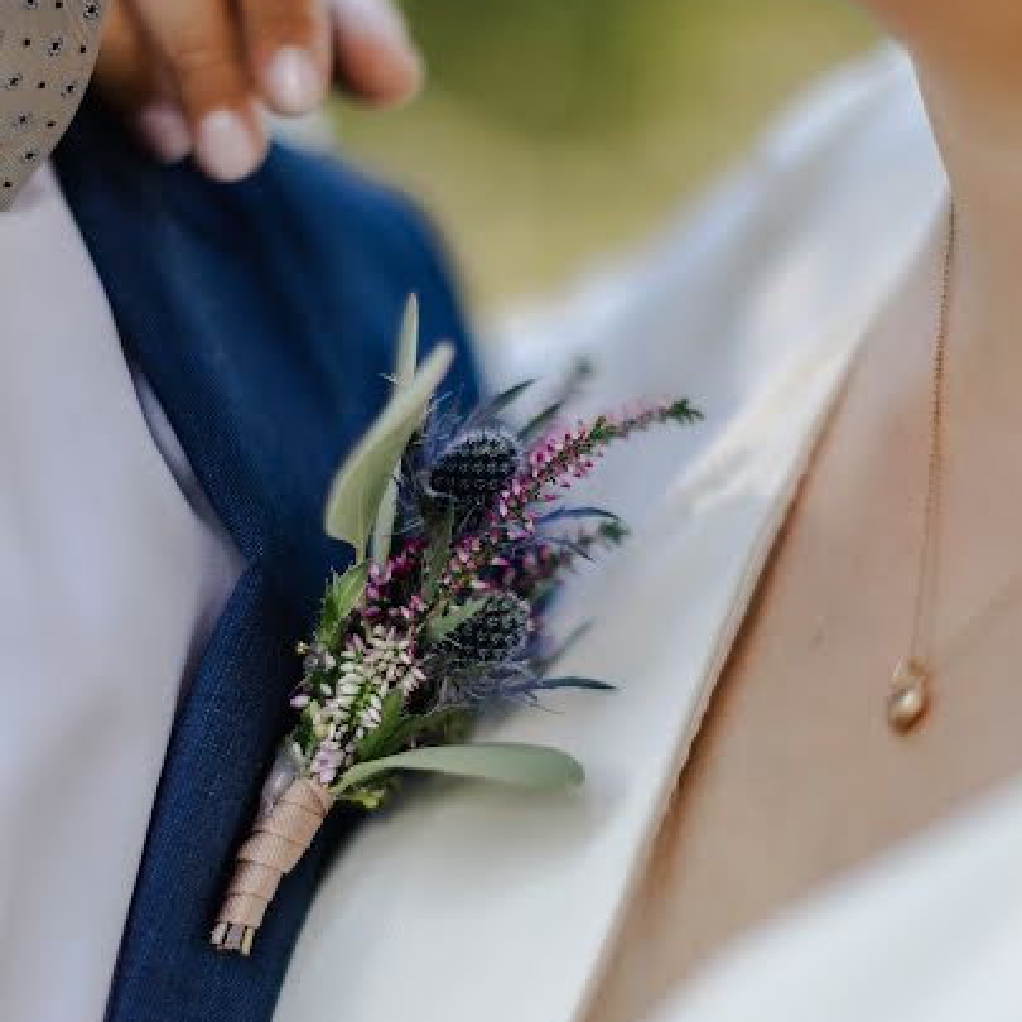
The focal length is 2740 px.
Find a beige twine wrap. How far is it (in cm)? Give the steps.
Position in the image: (268, 861)
Endpoints: (220, 947), (314, 781)
Span in pixels = √((314 - 220)² + (947 - 781)²) = 191 px
True span ≈ 3.3 cm
Depth = focal length × true span / span in pixels = 2740 × 3.3 / 191 = 47.3 cm
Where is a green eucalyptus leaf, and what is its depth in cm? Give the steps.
Position in the image: (478, 765)
Endpoints: (344, 775), (581, 765)
Span in pixels = √((581 - 344)² + (775 - 765)²) = 237 px
True span ≈ 4.1 cm
Depth = focal length × true span / span in pixels = 2740 × 4.1 / 237 = 47.4 cm
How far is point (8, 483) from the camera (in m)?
0.477
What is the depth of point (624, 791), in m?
0.479
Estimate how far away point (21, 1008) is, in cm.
46.7
